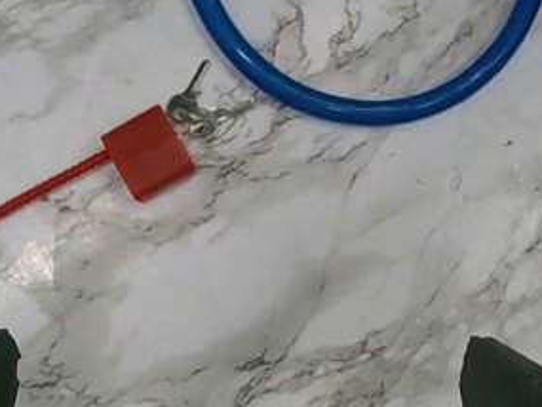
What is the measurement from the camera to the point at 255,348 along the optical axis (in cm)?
34.9

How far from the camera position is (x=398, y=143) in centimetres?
35.9

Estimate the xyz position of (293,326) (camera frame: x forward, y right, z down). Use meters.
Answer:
(0.351, 0.011, 0.058)

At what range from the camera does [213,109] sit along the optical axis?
13.82 inches

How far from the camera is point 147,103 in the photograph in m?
0.35

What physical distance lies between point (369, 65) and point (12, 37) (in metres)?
0.17

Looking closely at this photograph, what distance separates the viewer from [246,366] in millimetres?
348

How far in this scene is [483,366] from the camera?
0.14 m

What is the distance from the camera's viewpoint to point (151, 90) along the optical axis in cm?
34.9

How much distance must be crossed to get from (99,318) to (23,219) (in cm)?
5.7

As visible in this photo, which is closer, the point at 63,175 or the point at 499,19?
the point at 63,175

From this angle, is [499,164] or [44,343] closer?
[44,343]

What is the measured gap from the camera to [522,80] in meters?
0.36

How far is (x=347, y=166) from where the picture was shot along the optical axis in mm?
356

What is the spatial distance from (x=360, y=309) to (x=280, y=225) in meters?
0.06

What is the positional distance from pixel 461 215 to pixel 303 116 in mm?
90

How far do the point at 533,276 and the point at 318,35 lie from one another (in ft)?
0.51

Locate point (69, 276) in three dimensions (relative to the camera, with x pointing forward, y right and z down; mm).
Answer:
(343, -93, 34)

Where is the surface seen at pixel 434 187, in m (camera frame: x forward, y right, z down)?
(0.359, 0.078, -0.007)

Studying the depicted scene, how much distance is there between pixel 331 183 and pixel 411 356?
0.09 metres
